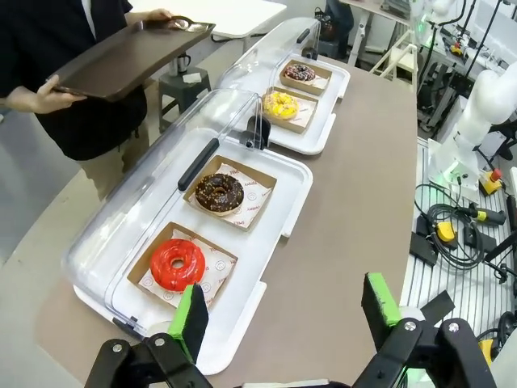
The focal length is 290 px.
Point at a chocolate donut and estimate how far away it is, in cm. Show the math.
Position in the image: (220, 193)
Endpoints: (200, 183), (241, 204)
Size in the image = √((241 - 200)² + (204 - 183)²) = 46 px
True size ≈ 9.0 cm
Distance from the camera = focal length × true size / size in the image = 290 × 9.0 / 46 = 56.7 cm
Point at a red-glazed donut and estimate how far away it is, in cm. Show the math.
Position in the image: (173, 278)
Endpoints: (154, 278), (200, 250)
Size in the image = √((200 - 154)² + (278 - 250)²) = 54 px
True size ≈ 9.0 cm
Distance from the camera = focal length × true size / size in the image = 290 × 9.0 / 54 = 48.3 cm
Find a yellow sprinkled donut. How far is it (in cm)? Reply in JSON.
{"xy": [280, 105], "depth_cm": 72.0}
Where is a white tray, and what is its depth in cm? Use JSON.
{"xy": [232, 310], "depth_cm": 44.7}
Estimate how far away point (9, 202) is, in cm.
145.1
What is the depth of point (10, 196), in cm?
147.8
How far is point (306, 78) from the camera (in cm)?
81.6
